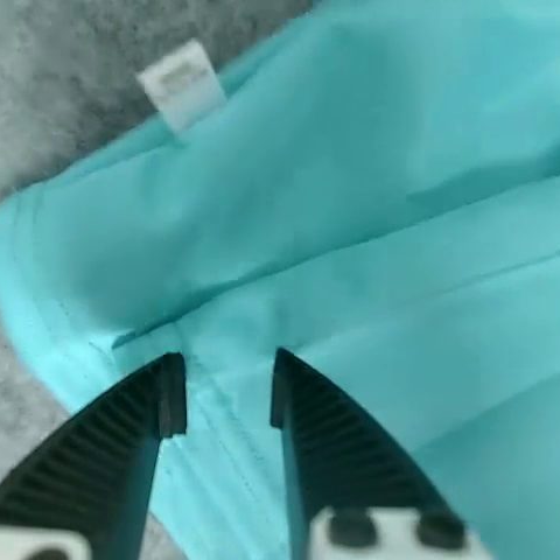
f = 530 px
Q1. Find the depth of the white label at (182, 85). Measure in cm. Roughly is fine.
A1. 13 cm

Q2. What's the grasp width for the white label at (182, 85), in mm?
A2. 16 mm

